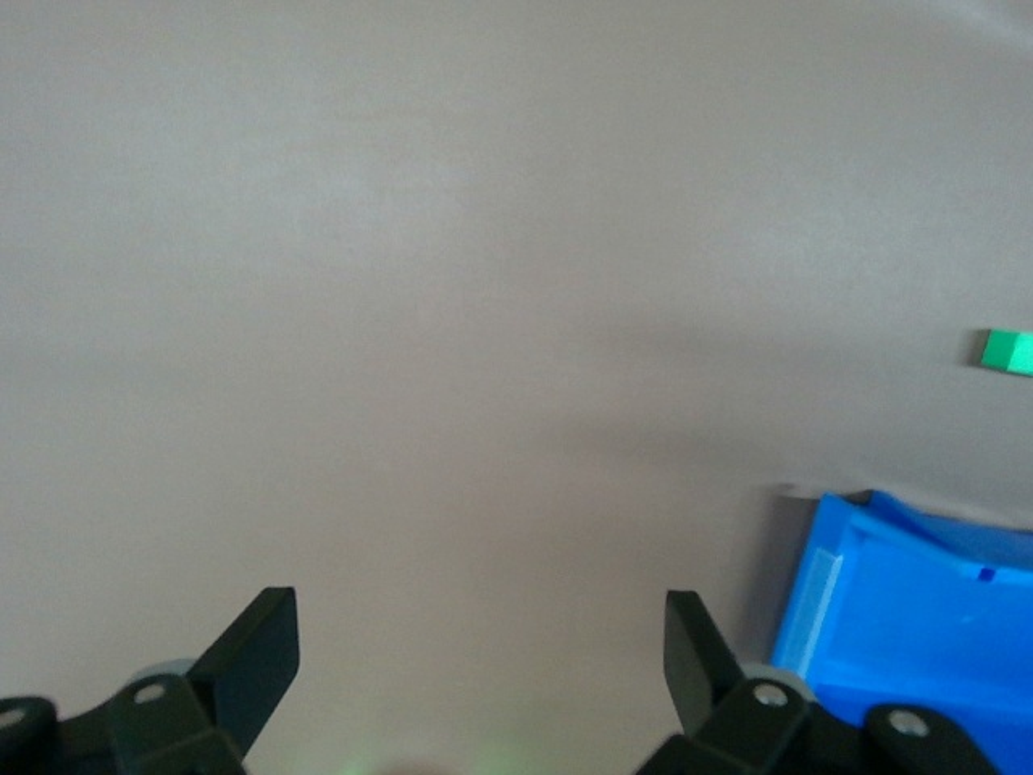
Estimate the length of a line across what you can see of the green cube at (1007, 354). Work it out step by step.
Real size ≈ 3.5 cm
Opposite edges: (1006, 370), (1010, 331)
Apparent size = √((1010 − 1006)² + (370 − 331)²) = 39 px
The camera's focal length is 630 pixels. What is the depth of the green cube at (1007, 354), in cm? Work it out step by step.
Depth = focal length × real size ÷ apparent size = 630 × 3.5 ÷ 39 = 56.5 cm
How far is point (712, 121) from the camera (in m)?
0.540
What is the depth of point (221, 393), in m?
0.597
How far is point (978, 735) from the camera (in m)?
0.647
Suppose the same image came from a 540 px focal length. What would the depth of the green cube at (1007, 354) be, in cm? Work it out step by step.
Depth = focal length × real size ÷ apparent size = 540 × 3.5 ÷ 39 = 48.5 cm
